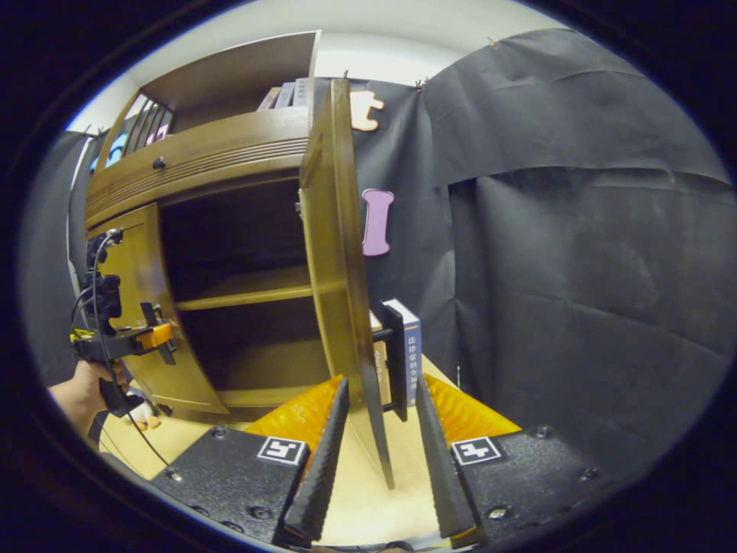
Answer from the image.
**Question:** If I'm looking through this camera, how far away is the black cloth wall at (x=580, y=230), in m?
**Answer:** 0.429m.

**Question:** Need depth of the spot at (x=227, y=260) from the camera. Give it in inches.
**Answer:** 26.4in.

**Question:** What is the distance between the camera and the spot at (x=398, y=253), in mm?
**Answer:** 1117mm.

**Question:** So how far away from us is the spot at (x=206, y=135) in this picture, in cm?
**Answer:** 29.2cm.

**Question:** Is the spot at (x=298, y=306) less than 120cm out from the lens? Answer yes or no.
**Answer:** Yes.

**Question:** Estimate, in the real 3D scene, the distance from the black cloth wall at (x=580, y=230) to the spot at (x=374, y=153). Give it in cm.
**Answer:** 88.3cm.

